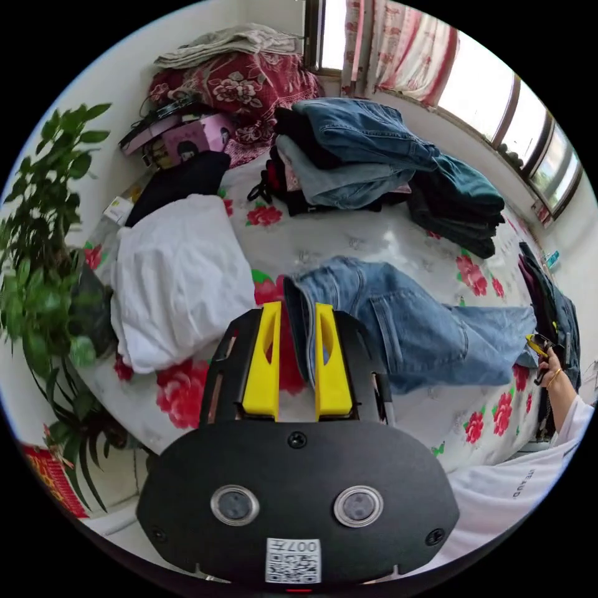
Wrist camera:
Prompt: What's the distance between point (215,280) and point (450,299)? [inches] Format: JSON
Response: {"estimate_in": 21.9}

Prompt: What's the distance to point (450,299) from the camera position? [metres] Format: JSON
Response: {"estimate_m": 0.379}

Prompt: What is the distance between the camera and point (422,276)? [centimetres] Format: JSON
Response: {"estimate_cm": 39.8}

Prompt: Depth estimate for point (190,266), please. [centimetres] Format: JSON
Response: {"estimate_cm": 23.7}

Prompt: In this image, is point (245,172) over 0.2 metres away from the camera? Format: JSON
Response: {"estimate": true}

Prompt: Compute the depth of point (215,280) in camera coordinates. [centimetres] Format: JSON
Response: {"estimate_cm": 25.2}

